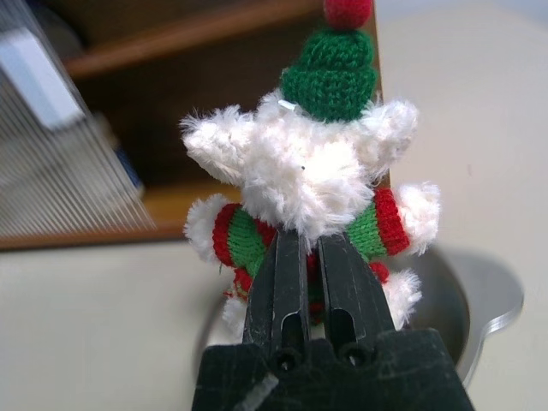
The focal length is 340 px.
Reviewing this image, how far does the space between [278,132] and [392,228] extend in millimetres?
50

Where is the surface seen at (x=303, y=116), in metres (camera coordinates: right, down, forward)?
(0.011, -0.030, 0.111)

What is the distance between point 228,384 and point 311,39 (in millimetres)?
103

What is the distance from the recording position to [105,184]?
0.957 feet

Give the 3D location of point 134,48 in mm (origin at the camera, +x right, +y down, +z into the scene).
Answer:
(-89, -105, 218)

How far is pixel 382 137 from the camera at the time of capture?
108 millimetres

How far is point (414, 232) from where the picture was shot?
0.11 meters

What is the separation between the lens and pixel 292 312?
2.80 inches

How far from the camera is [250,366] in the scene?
0.204ft

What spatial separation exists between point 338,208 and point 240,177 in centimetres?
3.4

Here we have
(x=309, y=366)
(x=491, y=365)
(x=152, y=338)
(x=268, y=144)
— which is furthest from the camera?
(x=152, y=338)

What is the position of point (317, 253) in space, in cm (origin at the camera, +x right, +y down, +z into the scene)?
(1.4, 1.3, 9.6)

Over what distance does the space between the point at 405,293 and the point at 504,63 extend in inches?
16.41

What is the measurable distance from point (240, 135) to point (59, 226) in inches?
11.85

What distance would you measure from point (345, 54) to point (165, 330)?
207 millimetres

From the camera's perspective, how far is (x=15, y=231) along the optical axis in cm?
35.0

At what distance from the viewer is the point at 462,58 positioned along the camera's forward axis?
44.6 centimetres

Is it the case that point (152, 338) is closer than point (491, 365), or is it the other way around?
point (491, 365)

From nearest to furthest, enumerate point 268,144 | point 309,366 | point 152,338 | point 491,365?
point 309,366
point 268,144
point 491,365
point 152,338

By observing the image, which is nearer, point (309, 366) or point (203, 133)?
point (309, 366)

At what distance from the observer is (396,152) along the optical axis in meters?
0.11

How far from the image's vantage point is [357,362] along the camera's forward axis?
63 millimetres
